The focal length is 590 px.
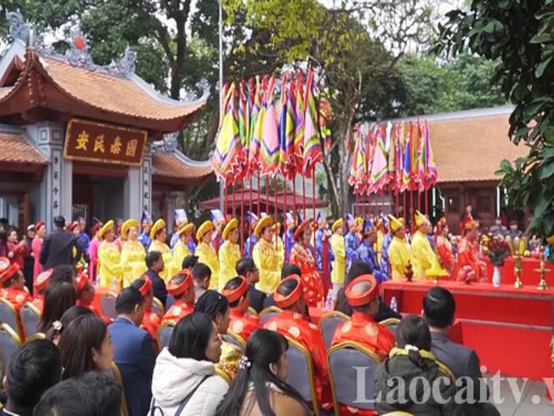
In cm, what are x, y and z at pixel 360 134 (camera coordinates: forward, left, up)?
(1227, -175, 154)

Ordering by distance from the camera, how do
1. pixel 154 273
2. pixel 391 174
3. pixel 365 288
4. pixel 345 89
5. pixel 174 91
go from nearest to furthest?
pixel 365 288 < pixel 154 273 < pixel 391 174 < pixel 345 89 < pixel 174 91

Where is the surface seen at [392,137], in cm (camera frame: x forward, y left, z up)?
(1182, -232, 141)

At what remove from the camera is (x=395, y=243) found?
934 centimetres

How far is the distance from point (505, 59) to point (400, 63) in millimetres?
20980

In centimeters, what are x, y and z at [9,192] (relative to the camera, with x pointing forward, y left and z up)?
(1394, 637, 37)

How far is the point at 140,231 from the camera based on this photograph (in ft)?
42.4

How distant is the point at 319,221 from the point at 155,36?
484 inches

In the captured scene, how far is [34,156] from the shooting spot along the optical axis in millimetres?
13433

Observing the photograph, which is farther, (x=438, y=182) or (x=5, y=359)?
(x=438, y=182)

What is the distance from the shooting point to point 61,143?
1390cm

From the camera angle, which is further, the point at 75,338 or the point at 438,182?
the point at 438,182

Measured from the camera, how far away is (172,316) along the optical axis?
4.34 meters

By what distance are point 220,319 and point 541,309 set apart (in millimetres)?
3444

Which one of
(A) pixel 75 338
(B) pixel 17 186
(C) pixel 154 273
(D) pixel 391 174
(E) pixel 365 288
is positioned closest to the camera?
(A) pixel 75 338

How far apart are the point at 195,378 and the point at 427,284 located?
432cm

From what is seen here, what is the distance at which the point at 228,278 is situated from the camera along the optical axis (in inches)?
324

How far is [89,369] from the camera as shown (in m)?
2.69

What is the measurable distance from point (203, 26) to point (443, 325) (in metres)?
19.8

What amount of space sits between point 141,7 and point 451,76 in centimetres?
1387

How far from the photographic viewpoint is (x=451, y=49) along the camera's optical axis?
3.00 m

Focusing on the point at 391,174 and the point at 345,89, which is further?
the point at 345,89

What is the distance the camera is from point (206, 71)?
22.3m
